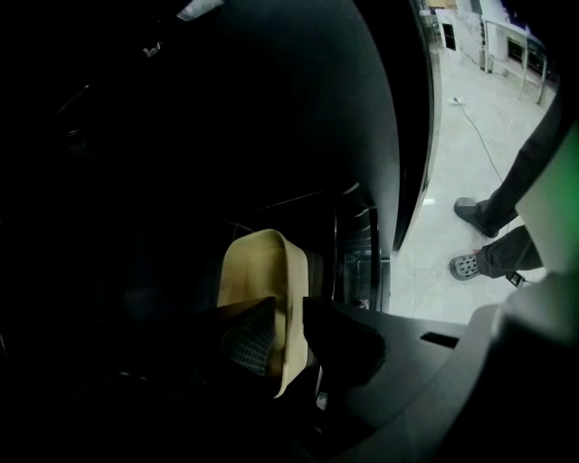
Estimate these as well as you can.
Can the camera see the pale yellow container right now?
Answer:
yes
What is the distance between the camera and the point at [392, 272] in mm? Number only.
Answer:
714
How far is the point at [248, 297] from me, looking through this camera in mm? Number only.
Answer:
140
